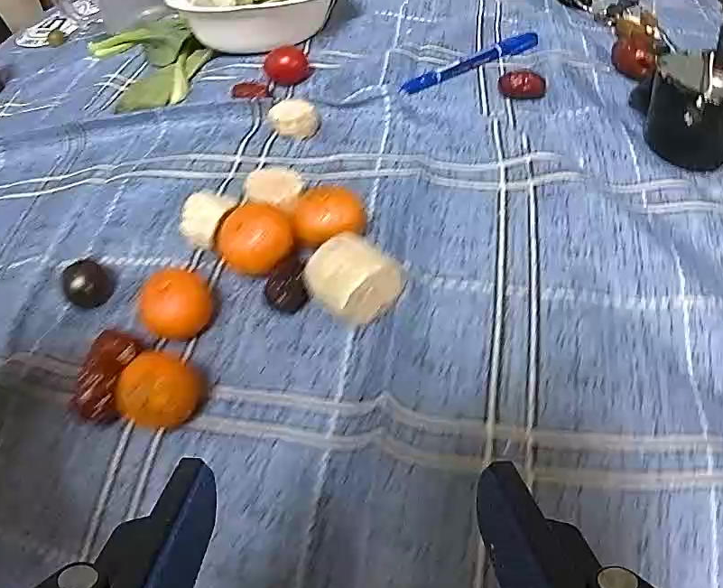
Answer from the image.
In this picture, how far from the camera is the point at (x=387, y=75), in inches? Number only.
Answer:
14.5
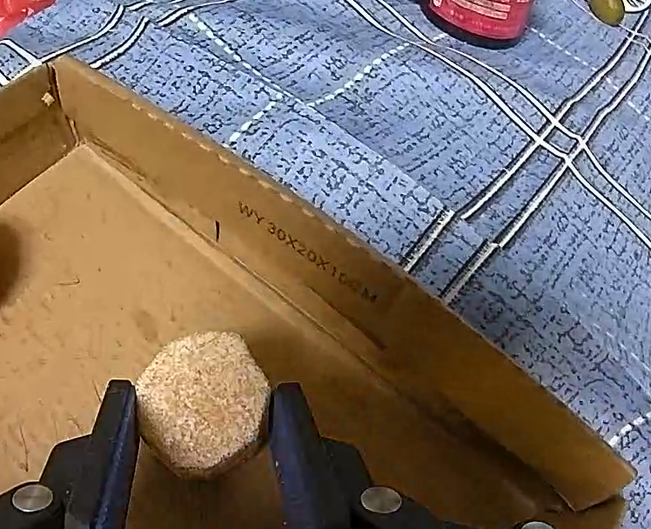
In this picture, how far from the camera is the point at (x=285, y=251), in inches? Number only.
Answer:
5.3
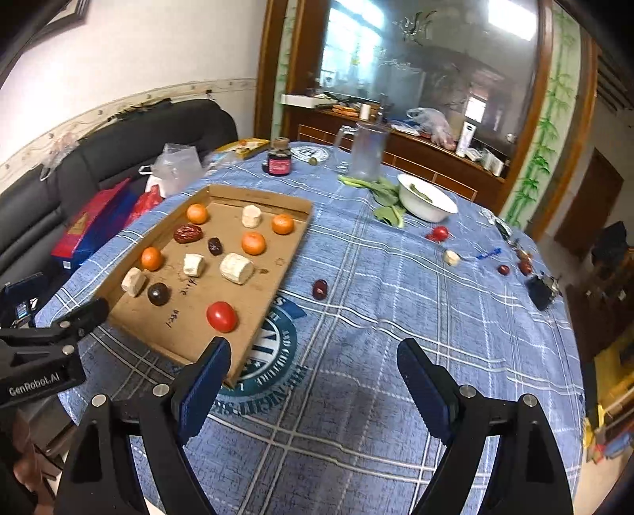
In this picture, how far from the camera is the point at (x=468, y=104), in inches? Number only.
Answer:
30.0
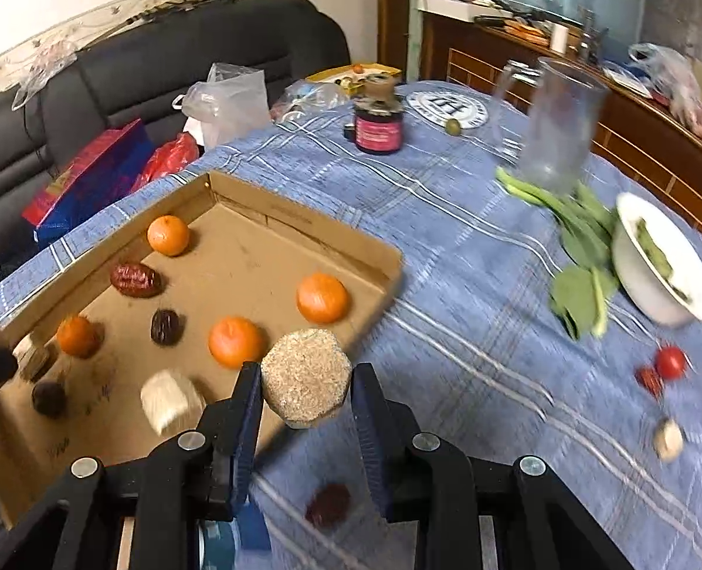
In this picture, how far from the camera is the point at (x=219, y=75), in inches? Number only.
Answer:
29.0
